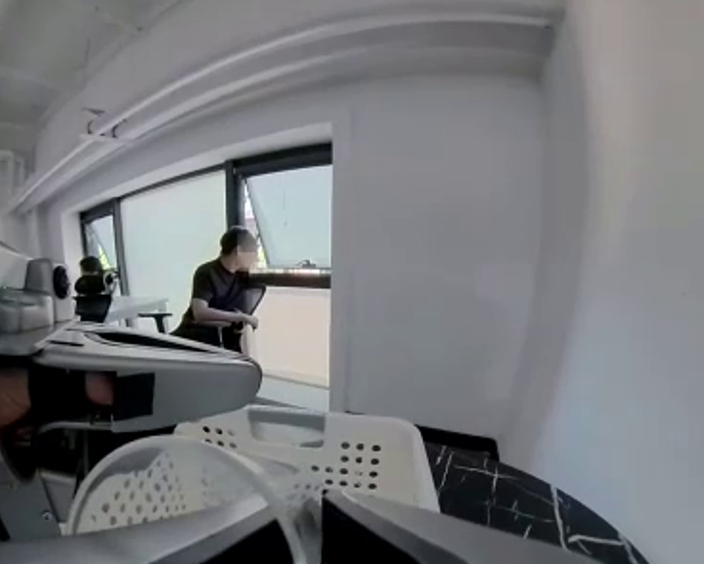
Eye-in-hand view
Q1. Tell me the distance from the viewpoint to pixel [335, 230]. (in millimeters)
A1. 1613 millimeters

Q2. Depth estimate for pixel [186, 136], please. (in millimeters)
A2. 1860 millimeters

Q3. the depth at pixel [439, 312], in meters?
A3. 1.490 meters

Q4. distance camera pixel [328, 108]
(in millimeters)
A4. 1530 millimeters

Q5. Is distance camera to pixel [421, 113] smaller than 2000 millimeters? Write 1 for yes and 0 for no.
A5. 1

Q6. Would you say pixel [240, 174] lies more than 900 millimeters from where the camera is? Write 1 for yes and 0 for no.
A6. 1

